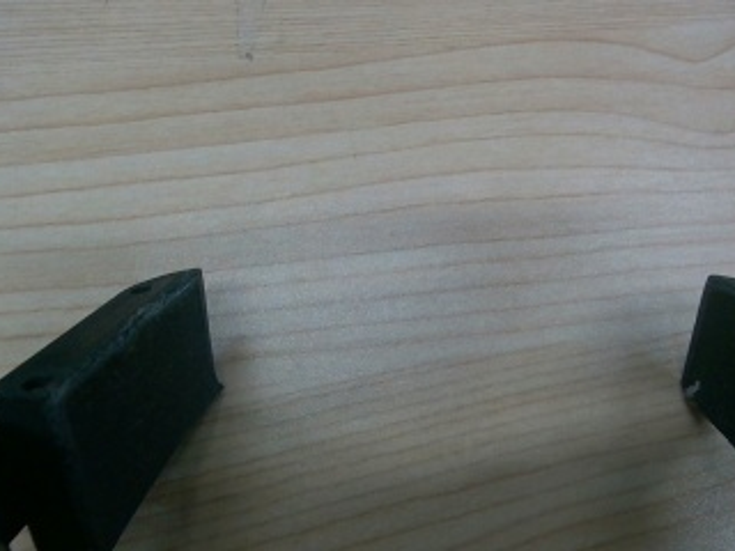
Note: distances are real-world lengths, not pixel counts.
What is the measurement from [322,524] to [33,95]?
127mm

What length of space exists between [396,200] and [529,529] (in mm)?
71

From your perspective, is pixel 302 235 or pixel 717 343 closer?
pixel 717 343

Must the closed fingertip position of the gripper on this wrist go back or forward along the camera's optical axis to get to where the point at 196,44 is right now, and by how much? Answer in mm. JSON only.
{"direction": "forward", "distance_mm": 26}

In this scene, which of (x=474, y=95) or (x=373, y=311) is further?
(x=474, y=95)

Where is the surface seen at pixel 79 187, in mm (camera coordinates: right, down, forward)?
(-67, -21, 120)

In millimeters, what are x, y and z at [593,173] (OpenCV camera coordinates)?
(54, -24, 114)

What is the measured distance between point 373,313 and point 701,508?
0.227ft

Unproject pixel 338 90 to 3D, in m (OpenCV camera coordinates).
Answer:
(-0.007, -0.048, 0.129)

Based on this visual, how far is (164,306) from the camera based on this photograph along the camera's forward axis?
0.074 meters

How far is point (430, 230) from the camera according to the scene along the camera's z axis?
0.110 m

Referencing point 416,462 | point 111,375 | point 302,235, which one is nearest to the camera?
point 111,375

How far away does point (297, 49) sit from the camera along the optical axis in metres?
0.136

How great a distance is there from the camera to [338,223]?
0.112 metres

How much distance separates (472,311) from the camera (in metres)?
0.102

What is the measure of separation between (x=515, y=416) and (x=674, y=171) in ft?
0.235

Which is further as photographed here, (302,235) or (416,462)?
(302,235)

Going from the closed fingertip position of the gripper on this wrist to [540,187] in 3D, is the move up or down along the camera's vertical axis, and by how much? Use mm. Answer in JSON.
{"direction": "up", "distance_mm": 28}

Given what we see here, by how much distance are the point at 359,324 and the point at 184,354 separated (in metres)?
0.035

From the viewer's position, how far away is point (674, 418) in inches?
3.54

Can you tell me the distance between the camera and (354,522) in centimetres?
8.6

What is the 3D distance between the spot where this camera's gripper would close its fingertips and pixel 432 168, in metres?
0.033

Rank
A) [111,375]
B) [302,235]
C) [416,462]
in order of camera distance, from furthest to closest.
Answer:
[302,235]
[416,462]
[111,375]

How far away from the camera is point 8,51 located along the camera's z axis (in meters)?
0.141

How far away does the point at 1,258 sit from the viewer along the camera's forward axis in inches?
4.45

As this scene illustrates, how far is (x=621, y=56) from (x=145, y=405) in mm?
139

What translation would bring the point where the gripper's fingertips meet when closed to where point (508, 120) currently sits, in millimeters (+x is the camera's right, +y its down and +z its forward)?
(18, -46, 10)
